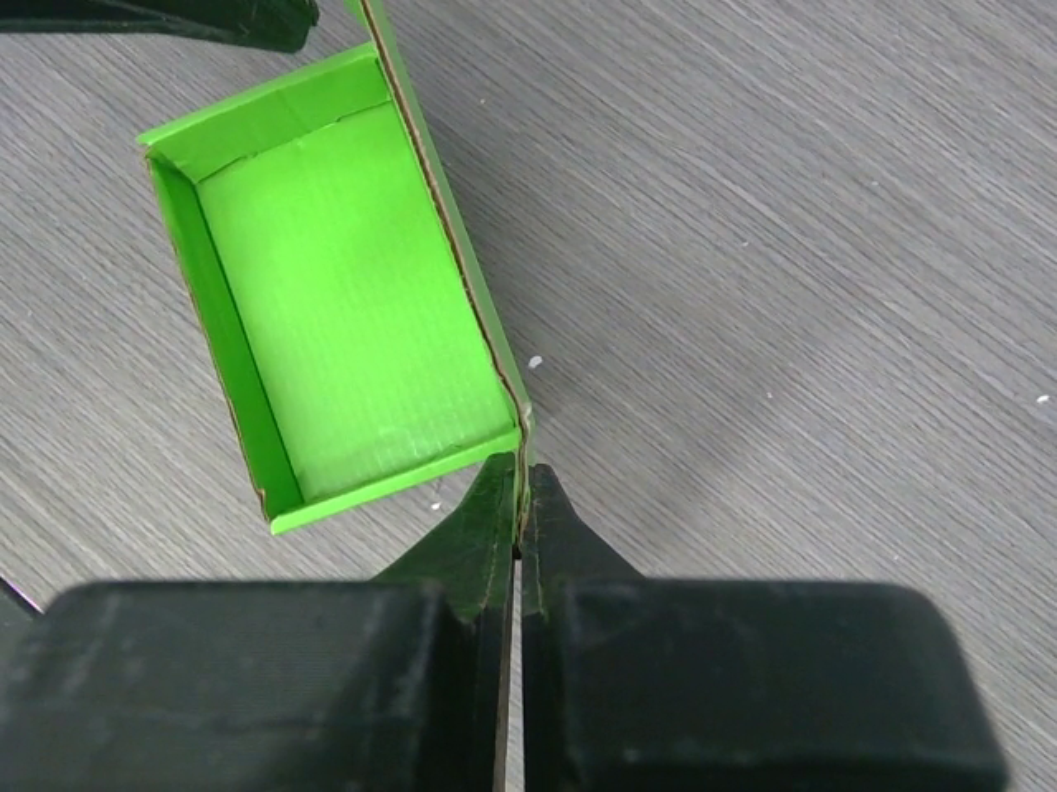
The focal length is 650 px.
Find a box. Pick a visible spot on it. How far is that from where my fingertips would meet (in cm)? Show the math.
Where the fingertips would meet: pixel (518, 473), depth ≈ 14.9 cm
Box: pixel (347, 297), depth ≈ 21.6 cm
Ahead = object depth - fingertip depth = 21.6 - 14.9 = 6.7 cm
Right of the fingertips ≈ -5.9 cm
Down from the fingertips ≈ -5.1 cm
Straight-line distance = sqrt(ahead^2 + right^2 + down^2) = sqrt(6.7^2 + (-5.9)^2 + (-5.1)^2) = 10.3 cm
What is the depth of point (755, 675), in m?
0.03
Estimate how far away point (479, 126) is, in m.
0.23
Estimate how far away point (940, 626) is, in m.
0.03
